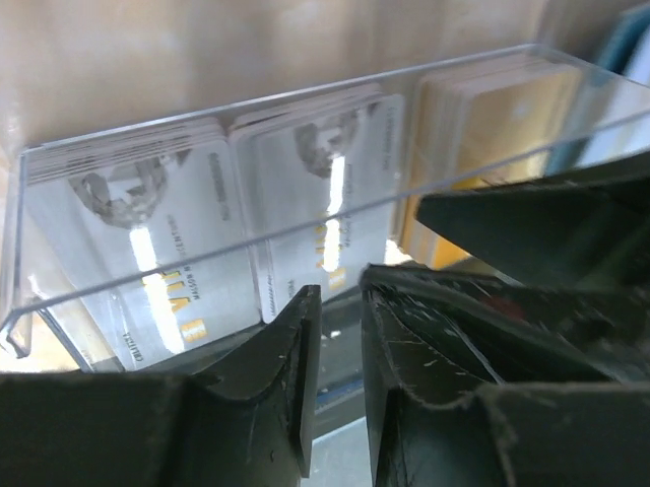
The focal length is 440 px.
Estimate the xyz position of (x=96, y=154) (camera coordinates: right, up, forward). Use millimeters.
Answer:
(-60, 23, 117)

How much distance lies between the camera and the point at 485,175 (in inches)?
6.90

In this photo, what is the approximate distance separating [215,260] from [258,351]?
0.07m

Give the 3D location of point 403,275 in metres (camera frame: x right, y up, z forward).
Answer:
(0.024, -0.010, 0.132)

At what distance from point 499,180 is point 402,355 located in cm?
12.0

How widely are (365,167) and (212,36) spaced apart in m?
0.06

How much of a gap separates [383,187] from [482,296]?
70 mm

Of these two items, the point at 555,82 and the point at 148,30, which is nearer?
the point at 148,30

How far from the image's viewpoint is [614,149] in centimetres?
19.9

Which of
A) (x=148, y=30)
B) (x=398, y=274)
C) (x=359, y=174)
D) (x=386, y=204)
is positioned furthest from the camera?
(x=386, y=204)

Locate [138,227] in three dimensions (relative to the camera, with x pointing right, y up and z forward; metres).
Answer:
(-0.054, 0.005, 0.129)

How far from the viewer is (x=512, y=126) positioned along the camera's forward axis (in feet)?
0.54

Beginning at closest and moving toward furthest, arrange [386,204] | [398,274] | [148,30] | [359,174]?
[148,30] < [398,274] < [359,174] < [386,204]

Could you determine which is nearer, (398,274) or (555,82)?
(398,274)

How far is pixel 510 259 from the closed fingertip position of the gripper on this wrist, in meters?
0.06

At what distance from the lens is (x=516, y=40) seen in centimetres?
17.2

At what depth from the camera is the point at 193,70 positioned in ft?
0.41

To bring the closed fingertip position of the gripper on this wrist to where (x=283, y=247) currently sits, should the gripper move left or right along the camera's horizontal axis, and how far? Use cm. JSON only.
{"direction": "left", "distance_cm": 1.9}

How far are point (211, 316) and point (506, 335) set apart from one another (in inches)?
4.27

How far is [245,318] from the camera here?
0.18 meters

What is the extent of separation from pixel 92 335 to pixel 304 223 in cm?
8.1

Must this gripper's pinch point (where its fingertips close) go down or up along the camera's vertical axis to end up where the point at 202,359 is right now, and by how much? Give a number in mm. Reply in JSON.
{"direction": "down", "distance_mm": 28}

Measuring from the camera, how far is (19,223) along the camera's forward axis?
11.3 cm

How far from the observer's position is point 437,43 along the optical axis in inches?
6.17

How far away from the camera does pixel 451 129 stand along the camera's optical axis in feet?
0.51

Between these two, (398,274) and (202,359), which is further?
(202,359)

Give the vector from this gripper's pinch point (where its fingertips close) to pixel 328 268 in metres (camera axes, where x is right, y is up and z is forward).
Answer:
(-0.003, 0.009, 0.033)
